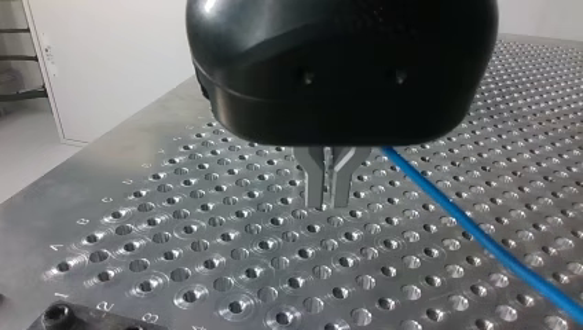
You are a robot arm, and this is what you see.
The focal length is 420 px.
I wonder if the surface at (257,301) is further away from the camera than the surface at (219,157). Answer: no
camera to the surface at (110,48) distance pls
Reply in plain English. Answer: About 136.8 cm.
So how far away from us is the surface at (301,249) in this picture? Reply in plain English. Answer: I'd say 20.6 cm.
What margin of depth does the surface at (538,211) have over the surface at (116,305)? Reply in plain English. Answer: I'd say 7.7 cm.
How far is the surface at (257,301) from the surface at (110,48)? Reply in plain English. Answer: It's about 141.2 cm.
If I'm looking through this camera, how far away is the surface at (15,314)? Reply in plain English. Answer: About 16.3 cm from the camera.
